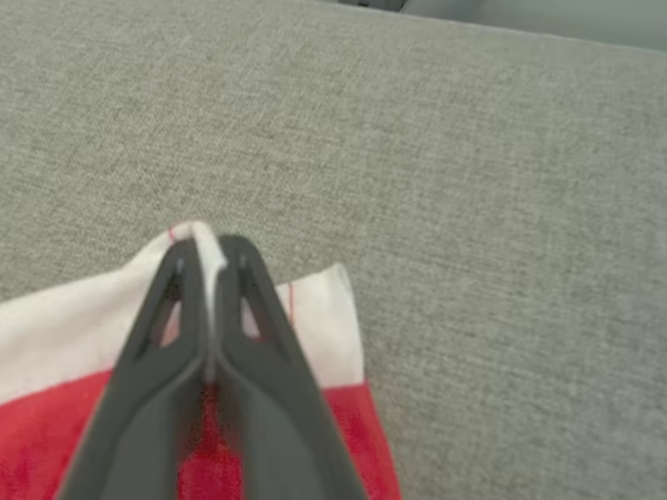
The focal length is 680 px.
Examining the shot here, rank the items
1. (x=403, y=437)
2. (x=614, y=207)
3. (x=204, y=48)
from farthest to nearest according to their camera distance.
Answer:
1. (x=204, y=48)
2. (x=614, y=207)
3. (x=403, y=437)

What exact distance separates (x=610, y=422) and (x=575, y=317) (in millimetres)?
21

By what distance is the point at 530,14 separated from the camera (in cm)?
49.7

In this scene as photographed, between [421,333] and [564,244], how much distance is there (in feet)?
0.126

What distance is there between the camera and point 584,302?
148 mm

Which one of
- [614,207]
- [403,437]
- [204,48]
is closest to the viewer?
[403,437]

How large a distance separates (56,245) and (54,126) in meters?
0.040

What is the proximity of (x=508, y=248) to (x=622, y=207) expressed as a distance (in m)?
0.028

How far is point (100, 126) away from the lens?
170 millimetres

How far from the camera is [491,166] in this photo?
0.167 meters

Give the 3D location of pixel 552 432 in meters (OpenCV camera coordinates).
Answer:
(0.038, 0.032, 0.133)

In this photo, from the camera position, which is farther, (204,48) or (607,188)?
(204,48)

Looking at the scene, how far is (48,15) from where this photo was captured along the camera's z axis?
0.196 m

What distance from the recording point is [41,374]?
12.3cm

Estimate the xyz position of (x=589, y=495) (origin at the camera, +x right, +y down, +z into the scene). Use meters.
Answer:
(0.042, 0.041, 0.128)

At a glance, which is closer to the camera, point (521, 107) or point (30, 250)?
point (30, 250)

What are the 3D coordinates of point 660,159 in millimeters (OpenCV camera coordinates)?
(73, -21, 171)

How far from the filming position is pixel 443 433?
13.1cm

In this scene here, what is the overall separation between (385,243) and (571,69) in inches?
2.92

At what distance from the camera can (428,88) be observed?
18.2cm

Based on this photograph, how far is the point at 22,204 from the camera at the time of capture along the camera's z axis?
15.4cm

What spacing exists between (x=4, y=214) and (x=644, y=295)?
14.0 centimetres
